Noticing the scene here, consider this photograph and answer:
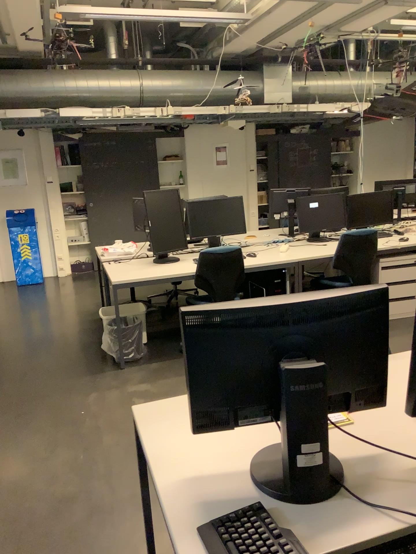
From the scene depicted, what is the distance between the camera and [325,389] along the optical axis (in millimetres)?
1227

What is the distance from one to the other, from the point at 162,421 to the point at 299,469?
0.54 meters

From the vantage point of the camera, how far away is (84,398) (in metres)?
3.20

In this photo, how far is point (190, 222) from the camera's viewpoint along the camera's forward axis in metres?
4.59

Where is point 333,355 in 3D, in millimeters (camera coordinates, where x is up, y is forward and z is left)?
(-220, 1205, -332)

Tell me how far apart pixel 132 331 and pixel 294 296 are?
2652 mm

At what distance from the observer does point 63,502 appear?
7.29 ft

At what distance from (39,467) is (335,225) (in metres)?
3.47

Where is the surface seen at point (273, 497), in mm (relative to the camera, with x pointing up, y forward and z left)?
(-566, 1146, -164)

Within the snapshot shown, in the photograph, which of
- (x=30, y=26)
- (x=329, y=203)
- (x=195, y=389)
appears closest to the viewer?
(x=195, y=389)

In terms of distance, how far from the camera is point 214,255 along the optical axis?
11.8ft

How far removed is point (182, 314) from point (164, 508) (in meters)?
0.49

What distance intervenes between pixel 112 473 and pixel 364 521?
65.3 inches

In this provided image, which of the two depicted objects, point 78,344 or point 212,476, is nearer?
point 212,476

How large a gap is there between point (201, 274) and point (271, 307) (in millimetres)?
2392

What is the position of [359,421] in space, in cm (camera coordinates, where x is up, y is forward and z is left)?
(-47, 143, -47)

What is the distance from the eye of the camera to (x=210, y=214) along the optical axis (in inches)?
172

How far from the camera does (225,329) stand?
1.15 metres

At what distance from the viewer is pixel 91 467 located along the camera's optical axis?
2465 millimetres

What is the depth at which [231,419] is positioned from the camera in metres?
1.24

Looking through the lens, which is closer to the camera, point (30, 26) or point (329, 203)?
point (30, 26)

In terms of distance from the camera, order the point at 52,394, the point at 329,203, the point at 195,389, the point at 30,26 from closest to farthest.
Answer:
1. the point at 195,389
2. the point at 52,394
3. the point at 30,26
4. the point at 329,203
